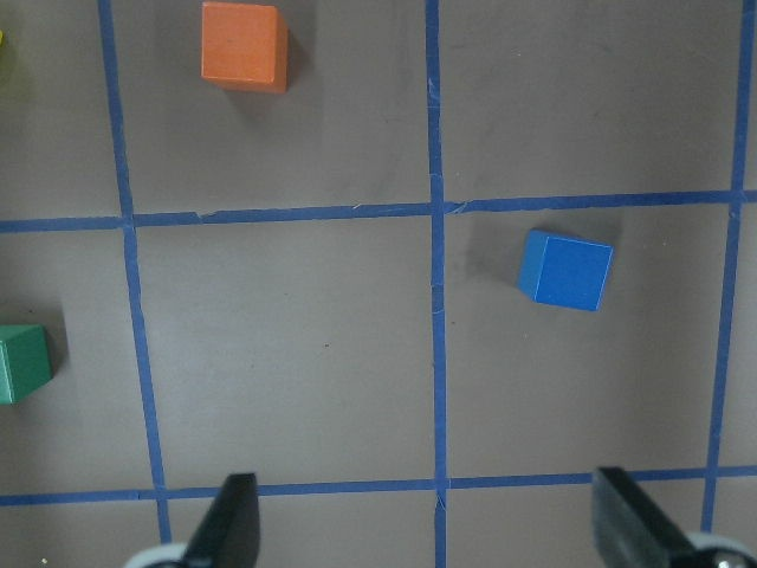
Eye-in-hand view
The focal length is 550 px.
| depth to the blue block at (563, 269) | 0.393 m |
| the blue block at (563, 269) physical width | 0.065 m |
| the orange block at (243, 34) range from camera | 0.364 m |
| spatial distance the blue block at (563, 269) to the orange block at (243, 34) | 0.273 m |
